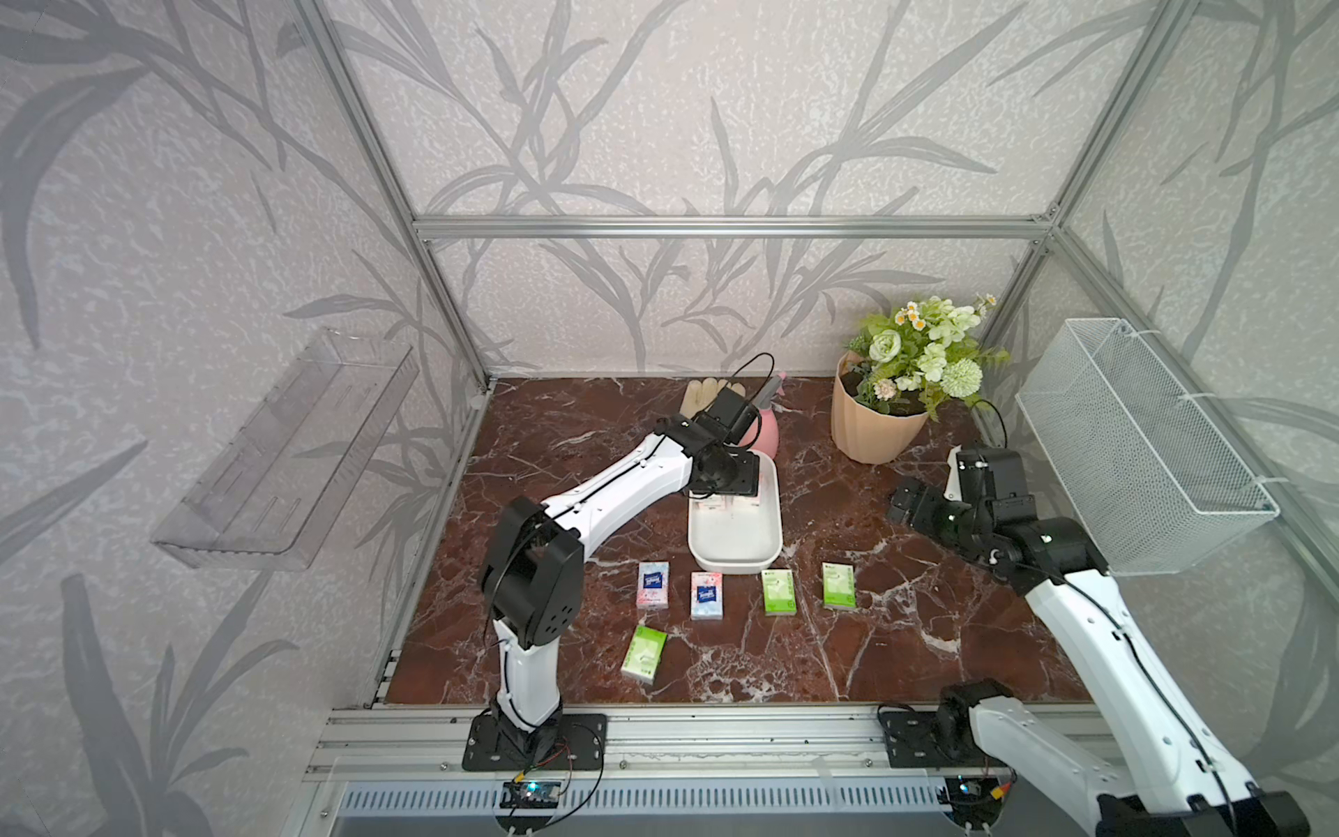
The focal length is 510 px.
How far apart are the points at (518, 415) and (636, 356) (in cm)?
30.3
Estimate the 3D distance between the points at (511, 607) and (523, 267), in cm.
75.7
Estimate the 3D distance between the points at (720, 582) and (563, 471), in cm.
40.2
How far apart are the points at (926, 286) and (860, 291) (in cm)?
13.9
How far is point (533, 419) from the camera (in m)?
1.150
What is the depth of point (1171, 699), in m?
0.415
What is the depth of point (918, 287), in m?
1.097
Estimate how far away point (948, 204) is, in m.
0.955
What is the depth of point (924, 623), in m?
0.863
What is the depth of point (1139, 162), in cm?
79.7
